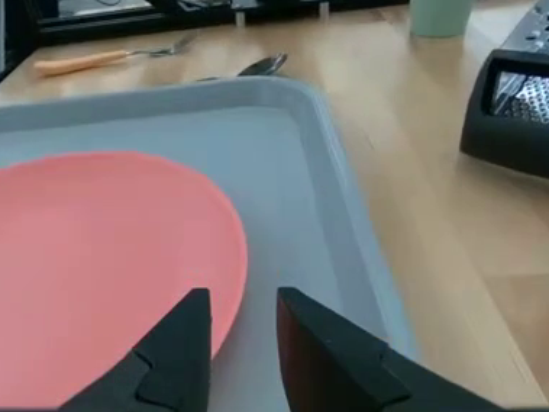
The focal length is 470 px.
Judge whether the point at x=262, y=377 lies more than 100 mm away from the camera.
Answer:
Yes.
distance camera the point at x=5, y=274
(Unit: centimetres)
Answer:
25.1 cm.
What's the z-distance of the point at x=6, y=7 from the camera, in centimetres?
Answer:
58.4 cm.
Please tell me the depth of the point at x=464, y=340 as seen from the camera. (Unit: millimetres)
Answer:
219 mm.
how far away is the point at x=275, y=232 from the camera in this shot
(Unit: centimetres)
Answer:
28.2 cm.
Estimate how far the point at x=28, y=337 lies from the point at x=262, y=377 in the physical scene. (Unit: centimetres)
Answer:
11.8 cm.
